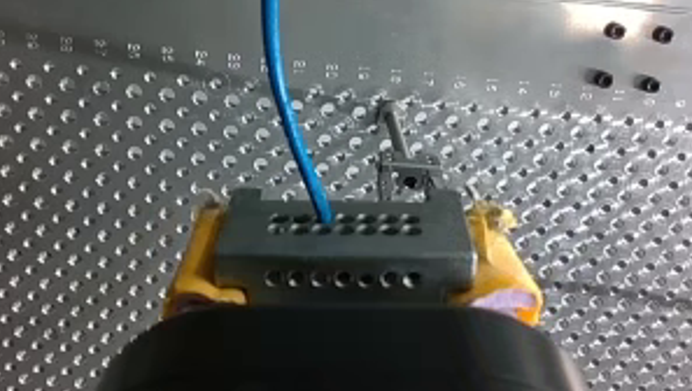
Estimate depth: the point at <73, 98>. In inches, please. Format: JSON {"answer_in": 18.1}
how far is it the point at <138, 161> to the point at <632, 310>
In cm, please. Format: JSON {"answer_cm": 37.2}
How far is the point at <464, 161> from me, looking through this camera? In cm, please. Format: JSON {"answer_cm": 47.7}
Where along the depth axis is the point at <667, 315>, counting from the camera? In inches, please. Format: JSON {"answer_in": 20.6}
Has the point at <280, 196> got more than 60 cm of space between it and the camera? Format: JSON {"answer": false}
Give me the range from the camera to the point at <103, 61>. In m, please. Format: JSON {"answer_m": 0.450}
